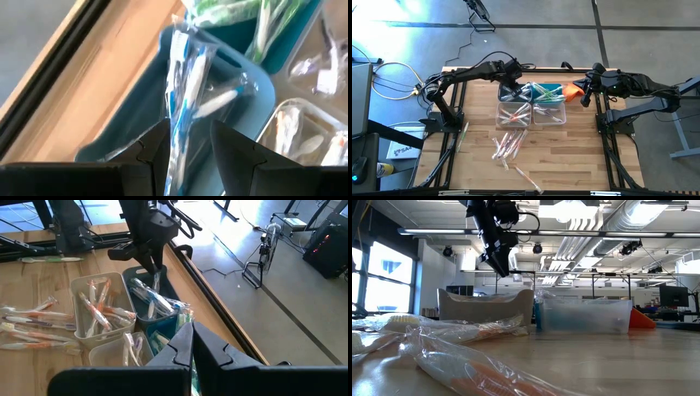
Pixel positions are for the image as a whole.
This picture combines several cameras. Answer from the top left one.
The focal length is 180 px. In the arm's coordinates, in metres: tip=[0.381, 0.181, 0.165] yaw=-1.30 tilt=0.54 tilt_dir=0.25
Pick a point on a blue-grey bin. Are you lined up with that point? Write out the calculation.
Blue-grey bin: at (264, 98)
Where the gripper would land: (183, 131)
Gap right in the image ≈ 0.089 m
Gap up in the image ≈ 0.036 m
Image right, in the arm's axes = (cos(yaw), sin(yaw)) = (cos(-1.30), sin(-1.30)) = (0.267, -0.964)
Image up, in the arm's axes = (-sin(yaw), cos(yaw)) = (0.964, 0.267)
Move = gap right * image right + gap up * image up = 0.089 * (0.267, -0.964) + 0.036 * (0.964, 0.267) = (0.058, -0.076) m
Goal = tip + move = (0.381, 0.181) + (0.058, -0.076) = (0.439, 0.105) m
Distance to move = sqrt(0.058^2 + (-0.076)^2) = 0.096 m
Lined up (within 0.02 m)? 0.096 >= 0.02, so no
